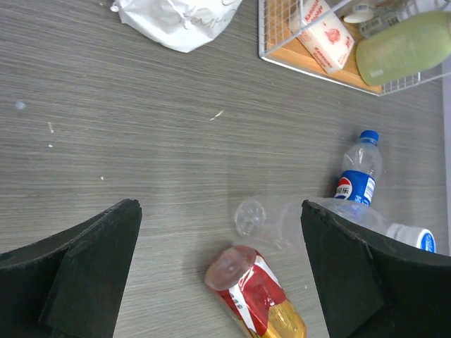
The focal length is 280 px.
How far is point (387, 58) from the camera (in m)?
0.452
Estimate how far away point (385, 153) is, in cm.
55.8
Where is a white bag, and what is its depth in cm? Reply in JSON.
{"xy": [177, 21], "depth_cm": 26.9}
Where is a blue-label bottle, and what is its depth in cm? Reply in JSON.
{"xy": [359, 184], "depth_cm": 42.7}
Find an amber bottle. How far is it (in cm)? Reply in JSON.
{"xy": [257, 299], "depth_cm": 29.9}
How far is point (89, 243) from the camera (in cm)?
9.4
